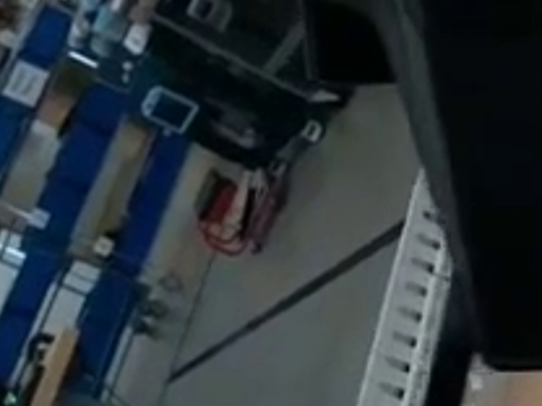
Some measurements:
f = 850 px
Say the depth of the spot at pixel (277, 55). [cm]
376.3 cm from the camera.

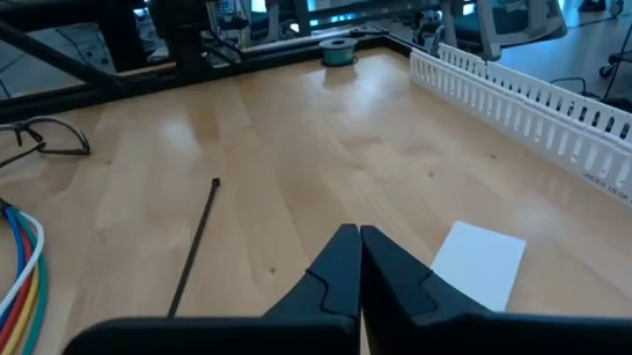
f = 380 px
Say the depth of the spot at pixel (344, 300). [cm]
6.4 cm from the camera.

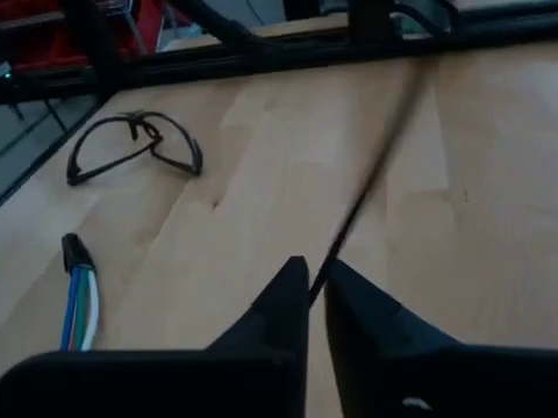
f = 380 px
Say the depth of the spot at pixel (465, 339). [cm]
19.4 cm from the camera.

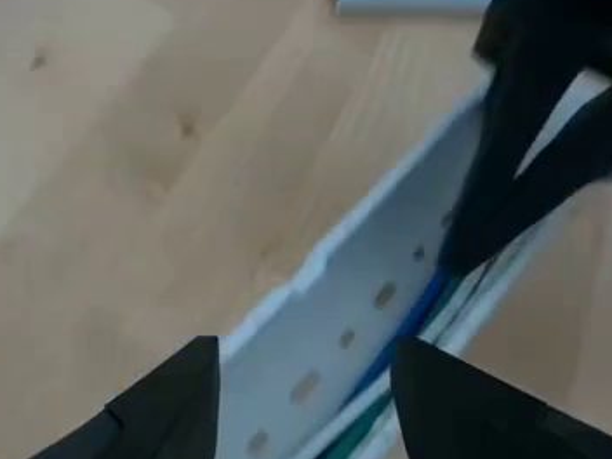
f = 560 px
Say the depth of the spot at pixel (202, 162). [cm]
22.8 cm from the camera.

